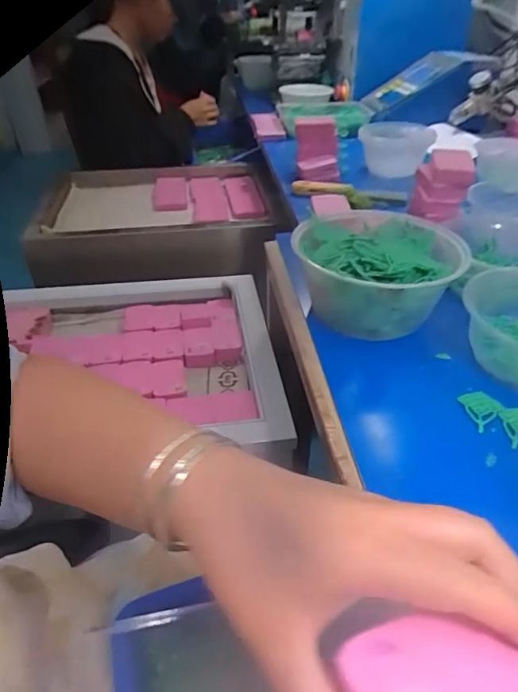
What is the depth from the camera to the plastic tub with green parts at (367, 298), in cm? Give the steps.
Edges: (295, 255), (471, 255)
Real span parallel to the image plane ≈ 17.9 cm
Span in the image = 471 - 295 = 176 px
Focal length ≈ 470 px
Distance from the camera = focal length · real span / span in the image = 470 · 17.9 / 176 = 47.8 cm
